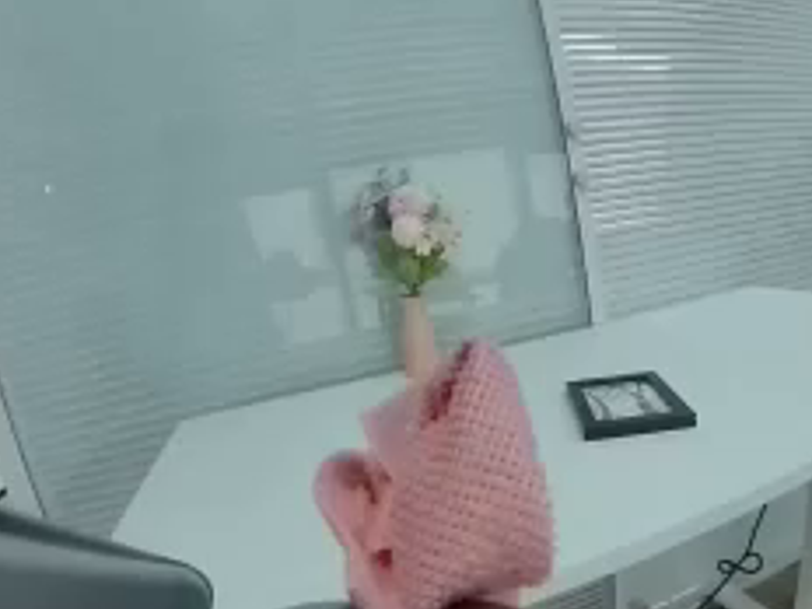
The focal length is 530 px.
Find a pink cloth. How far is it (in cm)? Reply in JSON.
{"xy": [442, 516], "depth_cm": 10.2}
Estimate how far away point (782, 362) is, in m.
0.577
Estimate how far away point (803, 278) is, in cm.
101.2
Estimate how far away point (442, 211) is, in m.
0.717
